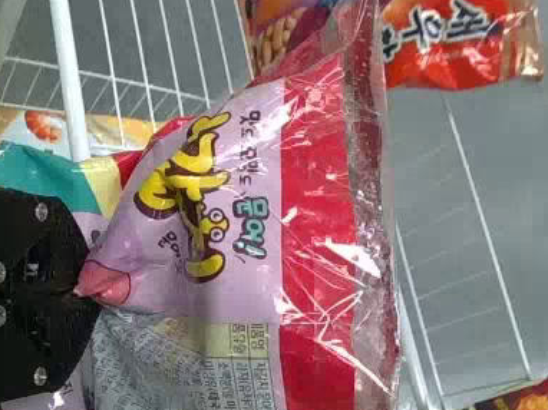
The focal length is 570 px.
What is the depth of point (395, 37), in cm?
38.2
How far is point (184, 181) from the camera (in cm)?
14.7
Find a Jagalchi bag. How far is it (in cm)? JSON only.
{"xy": [316, 237], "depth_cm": 14.6}
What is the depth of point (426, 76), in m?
0.382
